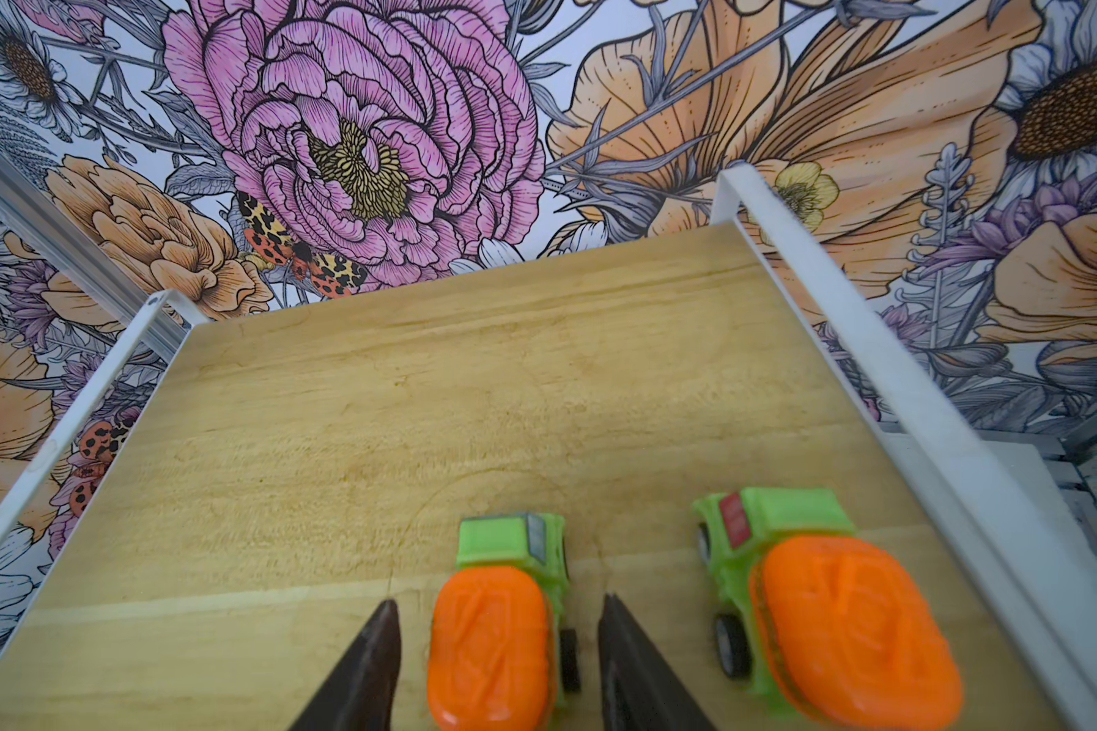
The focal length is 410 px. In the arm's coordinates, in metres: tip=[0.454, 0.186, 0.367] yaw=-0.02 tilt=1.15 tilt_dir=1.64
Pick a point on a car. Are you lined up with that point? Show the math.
Car: pixel (830, 637)
Spot straight below the gripper: (494, 620)
Gap right in the image ~ 0.061 m
Gap up in the image ~ -0.008 m
Image right, in the arm's axes = (cos(yaw), sin(yaw)) = (cos(-0.02), sin(-0.02)) = (1.000, -0.020)
Image up, in the arm's axes = (-sin(yaw), cos(yaw)) = (0.020, 1.000)
Move = gap right * image right + gap up * image up = 0.061 * (1.000, -0.020) + (-0.008) * (0.020, 1.000) = (0.061, -0.009) m
Target = tip + move = (0.454, 0.186) + (0.061, -0.009) = (0.515, 0.177) m
Length of the move = sqrt(0.061**2 + (-0.009)**2) = 0.062 m
Lined up (within 0.02 m)? 0.062 >= 0.02, so no
